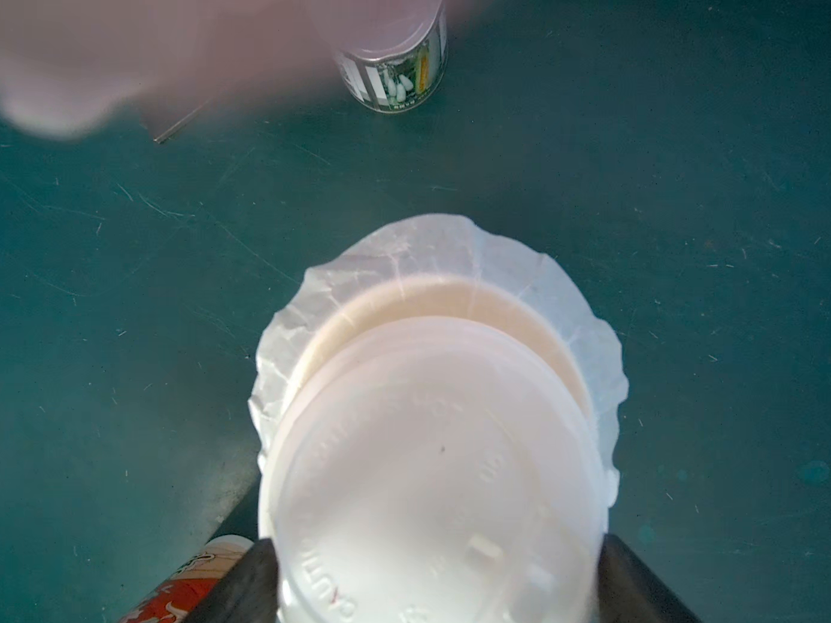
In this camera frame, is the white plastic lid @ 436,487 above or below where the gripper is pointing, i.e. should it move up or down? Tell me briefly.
Head up to aim at the white plastic lid @ 436,487.

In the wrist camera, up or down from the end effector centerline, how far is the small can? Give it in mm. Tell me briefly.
Estimate: 118 mm up.

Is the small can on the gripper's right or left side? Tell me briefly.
Left, I think.

